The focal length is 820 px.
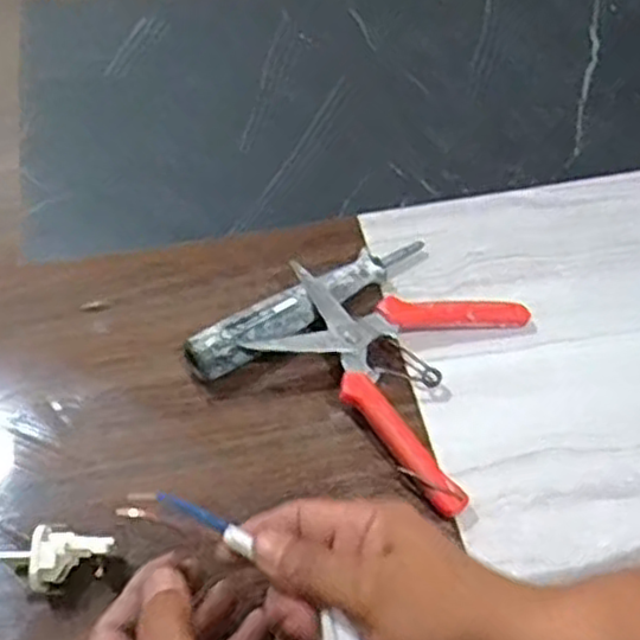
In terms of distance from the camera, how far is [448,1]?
69.2cm

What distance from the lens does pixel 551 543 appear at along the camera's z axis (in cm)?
43.1

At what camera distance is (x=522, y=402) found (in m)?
0.480

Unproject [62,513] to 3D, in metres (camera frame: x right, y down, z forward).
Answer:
(-0.138, 0.104, 0.438)

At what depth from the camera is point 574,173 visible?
59.6 centimetres

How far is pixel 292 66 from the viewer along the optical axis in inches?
25.37

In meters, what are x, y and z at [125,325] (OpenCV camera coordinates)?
(-0.122, 0.003, 0.509)

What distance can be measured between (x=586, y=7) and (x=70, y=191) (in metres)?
0.449

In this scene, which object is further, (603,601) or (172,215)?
(172,215)

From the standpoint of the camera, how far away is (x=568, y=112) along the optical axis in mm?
633

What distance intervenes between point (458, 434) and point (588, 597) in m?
0.140

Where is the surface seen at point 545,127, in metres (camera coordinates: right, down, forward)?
(0.169, -0.145, 0.617)

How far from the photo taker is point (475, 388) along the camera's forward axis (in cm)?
48.4

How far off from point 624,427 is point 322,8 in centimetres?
42.8

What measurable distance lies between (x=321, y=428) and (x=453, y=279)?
13.7 cm

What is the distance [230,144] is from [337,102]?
0.292 feet

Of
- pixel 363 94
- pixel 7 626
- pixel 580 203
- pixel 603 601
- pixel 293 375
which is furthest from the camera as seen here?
pixel 363 94

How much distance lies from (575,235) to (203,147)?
0.905ft

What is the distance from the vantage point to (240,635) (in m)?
0.383

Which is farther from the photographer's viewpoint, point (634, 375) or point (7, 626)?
point (634, 375)

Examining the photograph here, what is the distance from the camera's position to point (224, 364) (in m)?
0.472

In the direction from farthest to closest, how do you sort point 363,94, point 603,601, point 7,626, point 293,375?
point 363,94 → point 293,375 → point 7,626 → point 603,601

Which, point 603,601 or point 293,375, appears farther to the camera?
point 293,375
